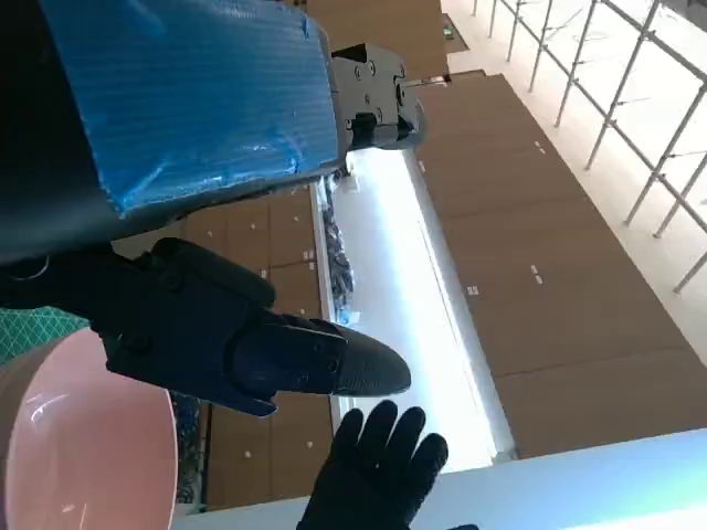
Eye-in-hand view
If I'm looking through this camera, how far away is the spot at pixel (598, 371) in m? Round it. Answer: 2.2
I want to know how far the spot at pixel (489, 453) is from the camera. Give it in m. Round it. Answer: 2.2
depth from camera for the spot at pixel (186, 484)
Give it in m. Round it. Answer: 1.8
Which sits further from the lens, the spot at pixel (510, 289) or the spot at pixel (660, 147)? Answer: spot at pixel (660, 147)
